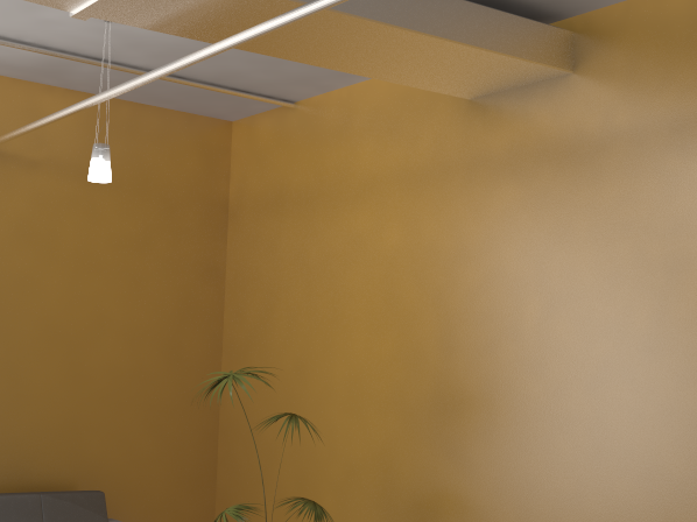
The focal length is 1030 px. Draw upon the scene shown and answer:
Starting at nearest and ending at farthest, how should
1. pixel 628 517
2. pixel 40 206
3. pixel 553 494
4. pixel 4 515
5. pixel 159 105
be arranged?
pixel 628 517, pixel 553 494, pixel 4 515, pixel 40 206, pixel 159 105

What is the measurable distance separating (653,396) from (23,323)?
5.49 metres

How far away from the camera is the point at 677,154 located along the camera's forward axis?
6.72 metres

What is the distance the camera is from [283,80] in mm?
9234

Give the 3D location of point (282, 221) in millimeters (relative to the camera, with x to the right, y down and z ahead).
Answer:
(-638, -376, 9956)

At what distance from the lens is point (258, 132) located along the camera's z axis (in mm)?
10426

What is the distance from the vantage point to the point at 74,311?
375 inches

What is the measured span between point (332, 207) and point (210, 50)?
3540mm

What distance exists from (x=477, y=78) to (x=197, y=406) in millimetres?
4629

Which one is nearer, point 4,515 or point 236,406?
point 4,515

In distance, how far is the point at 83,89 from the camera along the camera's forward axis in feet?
31.6

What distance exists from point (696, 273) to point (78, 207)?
5.63 meters

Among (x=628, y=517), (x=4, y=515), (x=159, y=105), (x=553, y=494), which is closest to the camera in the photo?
(x=628, y=517)

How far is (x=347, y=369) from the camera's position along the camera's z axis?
900cm

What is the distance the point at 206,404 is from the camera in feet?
34.2

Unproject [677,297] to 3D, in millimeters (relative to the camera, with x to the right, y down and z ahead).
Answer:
(2031, 230, 6626)

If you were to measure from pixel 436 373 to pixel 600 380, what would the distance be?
5.01ft

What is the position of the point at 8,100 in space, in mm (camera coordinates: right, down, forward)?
(-3104, -1469, 9241)

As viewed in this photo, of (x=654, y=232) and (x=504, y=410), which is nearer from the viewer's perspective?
(x=654, y=232)

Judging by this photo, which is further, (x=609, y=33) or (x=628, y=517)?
(x=609, y=33)

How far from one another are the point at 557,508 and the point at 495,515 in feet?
1.85

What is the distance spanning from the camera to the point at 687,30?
676 cm

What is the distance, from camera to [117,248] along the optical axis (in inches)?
388
